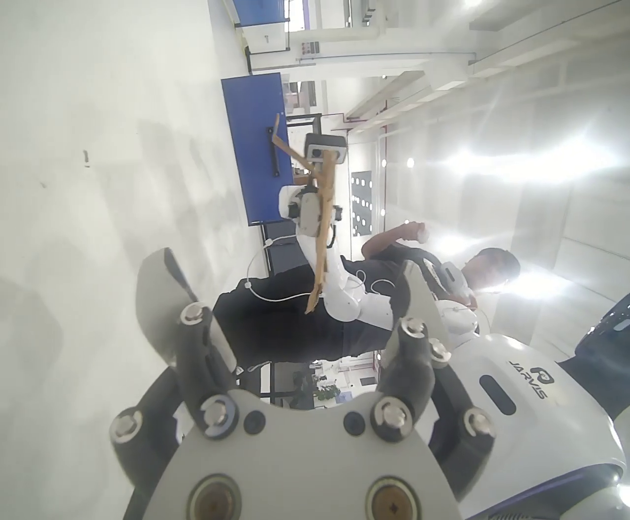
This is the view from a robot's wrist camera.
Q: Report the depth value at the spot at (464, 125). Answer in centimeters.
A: I'd estimate 491.7 centimeters.
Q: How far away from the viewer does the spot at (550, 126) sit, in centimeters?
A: About 357.9 centimeters from the camera.
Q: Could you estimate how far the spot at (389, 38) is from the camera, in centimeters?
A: About 460.6 centimeters.
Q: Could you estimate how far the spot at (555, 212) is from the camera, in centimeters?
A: I'd estimate 364.7 centimeters.
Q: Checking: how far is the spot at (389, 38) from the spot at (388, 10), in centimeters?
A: 96.7 centimeters
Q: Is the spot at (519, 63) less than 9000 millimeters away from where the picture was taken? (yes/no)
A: Yes
